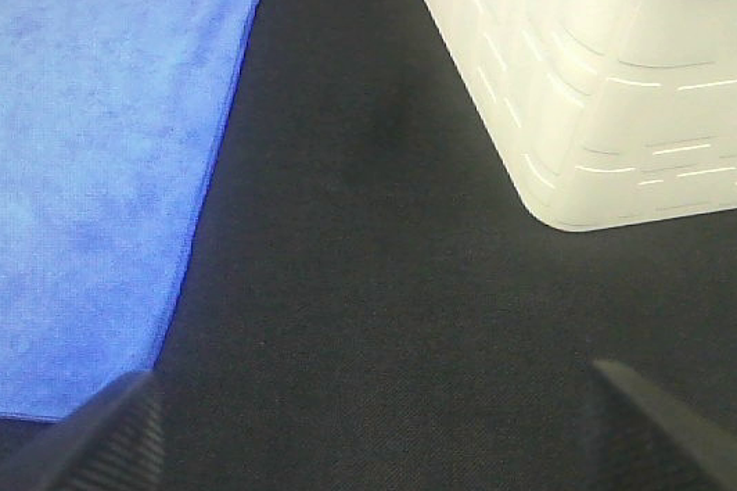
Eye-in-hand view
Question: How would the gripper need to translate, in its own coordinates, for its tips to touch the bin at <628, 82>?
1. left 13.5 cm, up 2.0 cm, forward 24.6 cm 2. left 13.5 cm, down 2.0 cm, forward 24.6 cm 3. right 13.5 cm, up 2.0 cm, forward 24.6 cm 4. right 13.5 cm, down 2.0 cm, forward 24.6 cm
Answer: 3

